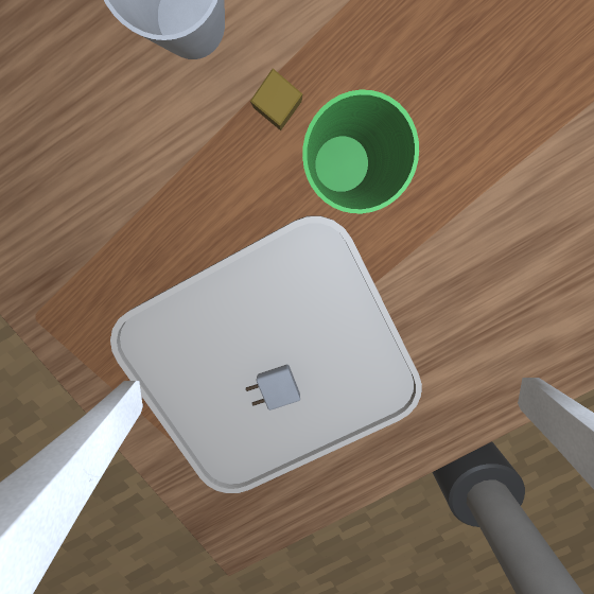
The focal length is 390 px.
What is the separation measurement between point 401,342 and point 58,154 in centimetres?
38.8

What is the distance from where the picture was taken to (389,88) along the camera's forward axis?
362mm

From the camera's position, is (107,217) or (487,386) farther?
(487,386)

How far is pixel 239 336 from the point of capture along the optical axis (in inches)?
16.56

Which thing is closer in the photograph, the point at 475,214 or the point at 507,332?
the point at 475,214

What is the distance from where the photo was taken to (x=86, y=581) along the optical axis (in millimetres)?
1577

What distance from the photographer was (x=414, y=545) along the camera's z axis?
1.548 meters

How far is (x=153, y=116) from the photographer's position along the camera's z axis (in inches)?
14.44

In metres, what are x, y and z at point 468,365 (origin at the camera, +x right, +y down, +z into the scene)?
(0.191, 0.076, 0.437)

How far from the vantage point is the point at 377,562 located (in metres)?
1.568

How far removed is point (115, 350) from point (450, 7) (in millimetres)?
458

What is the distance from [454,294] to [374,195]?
0.550ft

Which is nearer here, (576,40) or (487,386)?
(576,40)

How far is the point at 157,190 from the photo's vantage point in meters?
0.384

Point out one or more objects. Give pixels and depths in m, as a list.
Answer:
- cup (361, 151): 0.372 m
- charger (276, 387): 0.419 m
- tray (260, 328): 0.418 m
- cube (276, 99): 0.334 m

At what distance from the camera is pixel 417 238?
398mm

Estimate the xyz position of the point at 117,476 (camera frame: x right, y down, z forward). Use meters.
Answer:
(-0.666, 0.666, 1.448)

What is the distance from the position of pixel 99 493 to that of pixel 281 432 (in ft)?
4.515
